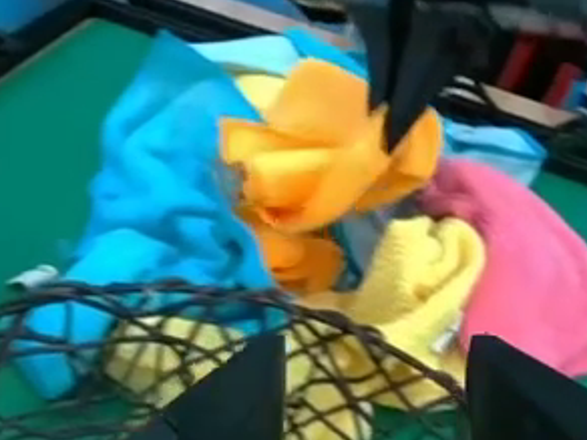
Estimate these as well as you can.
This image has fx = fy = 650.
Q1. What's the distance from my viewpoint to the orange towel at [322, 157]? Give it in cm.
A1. 37 cm

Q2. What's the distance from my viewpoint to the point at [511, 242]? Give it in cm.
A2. 43 cm

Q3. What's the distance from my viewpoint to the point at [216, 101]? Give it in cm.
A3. 49 cm

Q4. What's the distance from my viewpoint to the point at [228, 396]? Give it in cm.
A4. 8 cm

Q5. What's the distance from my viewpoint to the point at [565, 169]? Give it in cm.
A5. 68 cm

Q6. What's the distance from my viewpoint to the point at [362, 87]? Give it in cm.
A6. 39 cm

